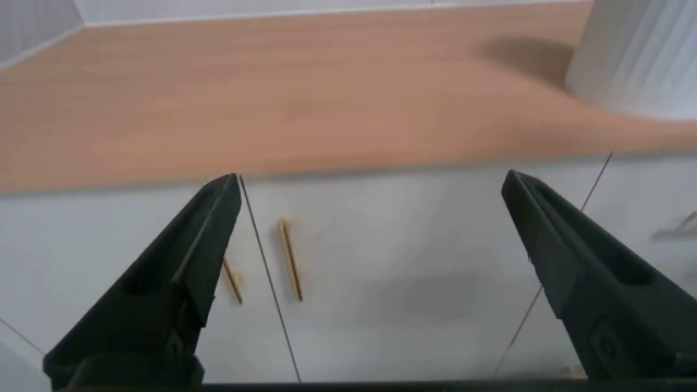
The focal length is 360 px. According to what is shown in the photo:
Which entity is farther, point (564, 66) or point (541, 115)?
point (564, 66)

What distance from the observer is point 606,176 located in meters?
0.40

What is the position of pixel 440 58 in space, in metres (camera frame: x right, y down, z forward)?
(0.146, -0.221, 0.543)

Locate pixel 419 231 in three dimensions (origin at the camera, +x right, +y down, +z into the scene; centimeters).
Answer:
(8.9, 3.7, 42.8)

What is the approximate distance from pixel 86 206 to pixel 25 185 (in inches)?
1.93

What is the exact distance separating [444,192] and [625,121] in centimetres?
20.4

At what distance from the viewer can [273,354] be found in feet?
2.05

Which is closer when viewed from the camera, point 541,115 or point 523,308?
point 541,115

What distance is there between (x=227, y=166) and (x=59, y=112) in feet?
0.87

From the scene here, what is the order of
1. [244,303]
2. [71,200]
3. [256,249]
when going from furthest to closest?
[244,303] > [256,249] > [71,200]

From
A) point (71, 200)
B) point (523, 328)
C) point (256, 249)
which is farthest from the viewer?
point (523, 328)

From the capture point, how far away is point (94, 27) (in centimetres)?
76.3

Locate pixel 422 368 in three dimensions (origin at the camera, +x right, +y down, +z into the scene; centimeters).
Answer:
(15.6, 34.6, 72.5)

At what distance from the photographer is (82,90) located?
473 millimetres

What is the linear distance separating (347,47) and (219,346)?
54.6cm

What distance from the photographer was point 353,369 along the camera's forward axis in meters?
0.70

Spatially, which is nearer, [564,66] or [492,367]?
[564,66]

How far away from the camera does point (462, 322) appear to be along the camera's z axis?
60.1 cm

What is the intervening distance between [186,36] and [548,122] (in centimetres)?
65.0

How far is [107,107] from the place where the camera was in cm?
42.7

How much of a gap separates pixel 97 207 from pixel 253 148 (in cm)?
16.7

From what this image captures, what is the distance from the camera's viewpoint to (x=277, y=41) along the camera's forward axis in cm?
63.6

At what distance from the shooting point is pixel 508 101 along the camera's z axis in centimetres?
41.2
